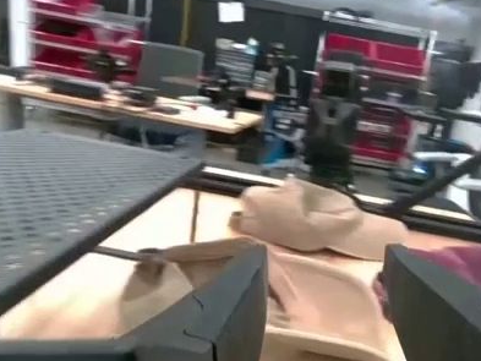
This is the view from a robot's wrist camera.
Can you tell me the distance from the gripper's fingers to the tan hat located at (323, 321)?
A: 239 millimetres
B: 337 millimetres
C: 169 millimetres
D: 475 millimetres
B

